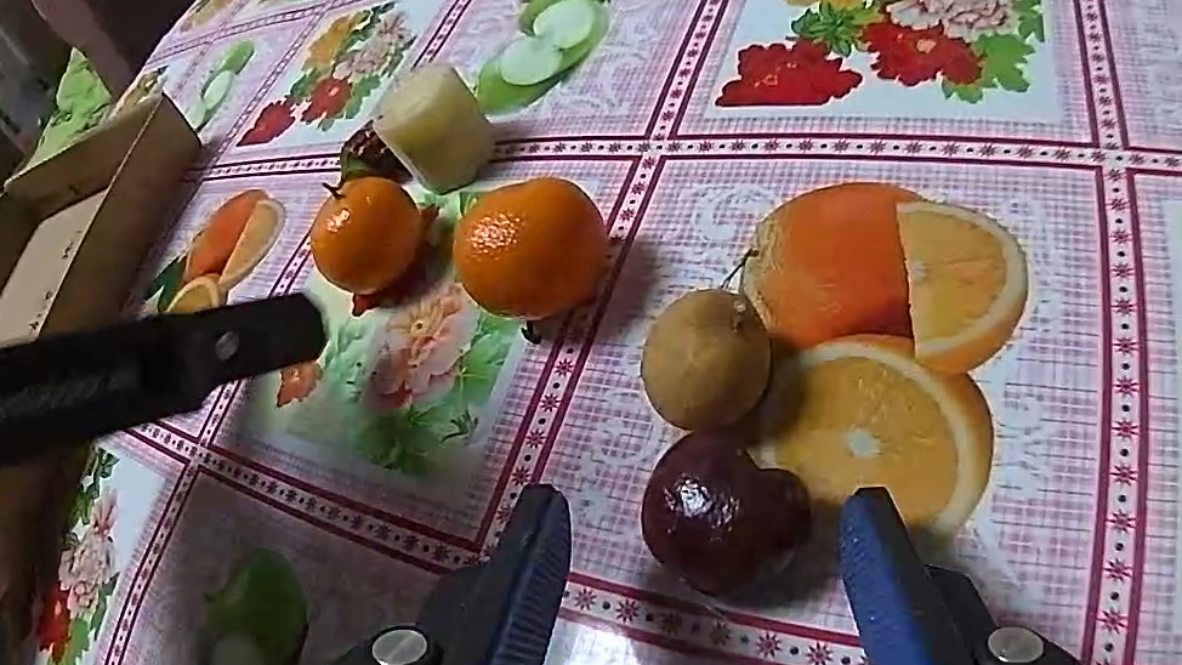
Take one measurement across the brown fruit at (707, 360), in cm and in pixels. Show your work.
Physical span ≈ 2.5 cm
Edges: (641, 360), (771, 360)
Span in pixels = 771 − 641 = 130 px
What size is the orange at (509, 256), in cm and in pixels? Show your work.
Physical span ≈ 3.7 cm
Edges: (456, 271), (607, 229)
Span in pixels = √((607 − 456)² + (271 − 229)²) = 157 px
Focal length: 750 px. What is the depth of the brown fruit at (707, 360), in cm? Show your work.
Depth = focal length × physical span / span in pixels = 750 × 2.5 / 130 = 14.4 cm
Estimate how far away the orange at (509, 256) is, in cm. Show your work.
Depth = focal length × physical span / span in pixels = 750 × 3.7 / 157 = 17.7 cm
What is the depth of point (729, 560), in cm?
12.0
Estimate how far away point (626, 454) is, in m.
0.158
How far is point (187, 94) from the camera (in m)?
0.372
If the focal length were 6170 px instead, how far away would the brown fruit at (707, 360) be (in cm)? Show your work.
Depth = focal length × physical span / span in pixels = 6170 × 2.5 / 130 = 118.7 cm
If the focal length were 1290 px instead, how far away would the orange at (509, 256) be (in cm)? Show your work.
Depth = focal length × physical span / span in pixels = 1290 × 3.7 / 157 = 30.4 cm
